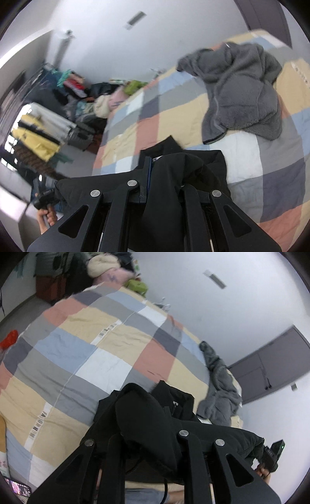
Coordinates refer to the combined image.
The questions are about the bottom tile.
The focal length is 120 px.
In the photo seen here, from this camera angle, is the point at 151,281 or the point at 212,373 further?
the point at 151,281

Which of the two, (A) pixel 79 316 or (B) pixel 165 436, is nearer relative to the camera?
(B) pixel 165 436

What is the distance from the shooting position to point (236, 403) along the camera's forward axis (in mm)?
705

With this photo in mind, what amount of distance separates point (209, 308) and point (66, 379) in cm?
183.5

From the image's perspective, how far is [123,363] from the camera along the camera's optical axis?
0.490m

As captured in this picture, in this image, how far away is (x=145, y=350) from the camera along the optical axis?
22.97 inches

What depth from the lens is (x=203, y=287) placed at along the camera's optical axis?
3.762 ft

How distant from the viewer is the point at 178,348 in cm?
73.8

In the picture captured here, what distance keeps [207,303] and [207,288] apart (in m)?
0.241

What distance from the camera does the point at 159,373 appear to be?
0.579 metres

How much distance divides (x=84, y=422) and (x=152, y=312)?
78.3 centimetres

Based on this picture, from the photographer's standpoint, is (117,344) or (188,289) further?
(188,289)

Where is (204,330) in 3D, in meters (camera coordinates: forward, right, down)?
(1.666, 0.822, -0.796)

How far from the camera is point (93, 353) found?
431 mm

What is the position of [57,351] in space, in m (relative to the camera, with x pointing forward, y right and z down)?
(0.344, -0.379, -0.114)

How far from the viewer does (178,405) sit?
0.507 meters

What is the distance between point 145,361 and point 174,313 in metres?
1.454

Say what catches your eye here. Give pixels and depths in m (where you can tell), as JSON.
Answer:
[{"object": "checked cover", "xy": [81, 353], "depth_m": 0.402}, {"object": "black garment", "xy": [146, 412]}, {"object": "phone", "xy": [19, 488]}]
